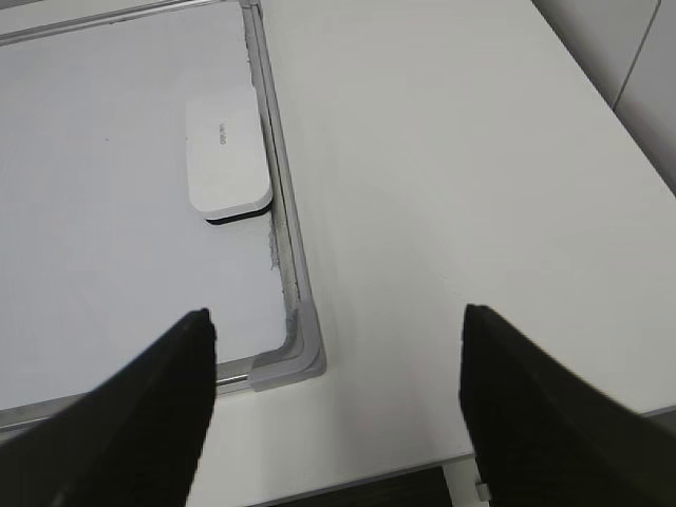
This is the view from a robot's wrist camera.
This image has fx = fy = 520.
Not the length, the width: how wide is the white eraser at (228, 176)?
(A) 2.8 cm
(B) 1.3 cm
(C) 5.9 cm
C

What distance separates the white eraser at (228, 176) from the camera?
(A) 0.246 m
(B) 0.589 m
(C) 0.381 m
C

